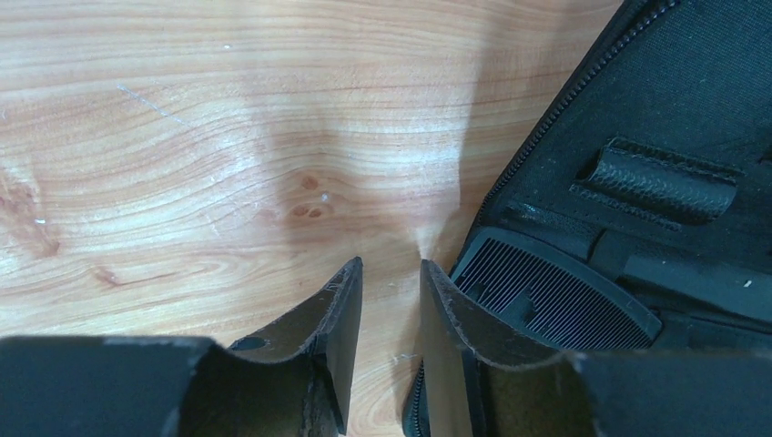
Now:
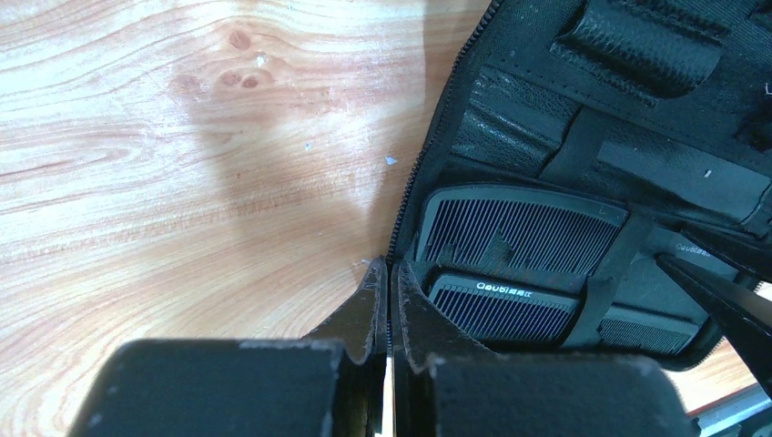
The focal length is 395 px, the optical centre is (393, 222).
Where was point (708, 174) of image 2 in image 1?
[748, 284]
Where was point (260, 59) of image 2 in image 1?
[325, 196]
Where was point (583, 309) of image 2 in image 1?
hidden
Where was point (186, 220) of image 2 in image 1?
[257, 318]
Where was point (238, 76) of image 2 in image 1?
[306, 209]
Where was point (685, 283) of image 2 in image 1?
hidden
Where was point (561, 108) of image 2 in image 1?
[585, 230]
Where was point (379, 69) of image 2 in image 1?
[420, 200]
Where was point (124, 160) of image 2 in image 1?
[215, 272]
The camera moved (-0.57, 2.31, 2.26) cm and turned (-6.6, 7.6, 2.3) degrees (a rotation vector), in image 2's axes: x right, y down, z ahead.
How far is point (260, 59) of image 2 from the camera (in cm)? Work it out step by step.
In image 1: (325, 196)
Lens distortion: small
Corrected for the turn = (325, 196) rotated by (6.6, -7.6, -2.3) degrees = (266, 152)
Parallax in y = 152 - 59 = 93 px
Pixels from centre = 152 - 222 = -70 px
Depth = (focal length · move down - pixels from centre · move ahead) / parallax = (395 · 2.31 - (-70) · 2.26) / 93 = (912.45 - (-158.2)) / 93 = 1070.65 / 93 = 11.5 cm
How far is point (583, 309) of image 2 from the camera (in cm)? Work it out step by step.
In image 1: hidden, so can't triangulate
Estimated depth ≈ 18.5 cm
